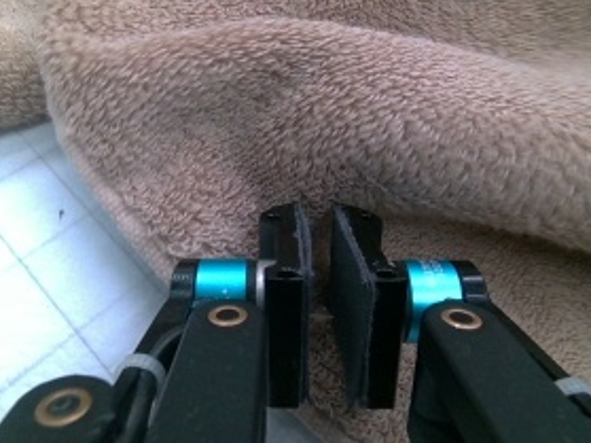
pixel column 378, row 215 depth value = 10.1 cm.
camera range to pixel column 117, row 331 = 10.1 cm.
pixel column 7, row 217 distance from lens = 11.1 cm.
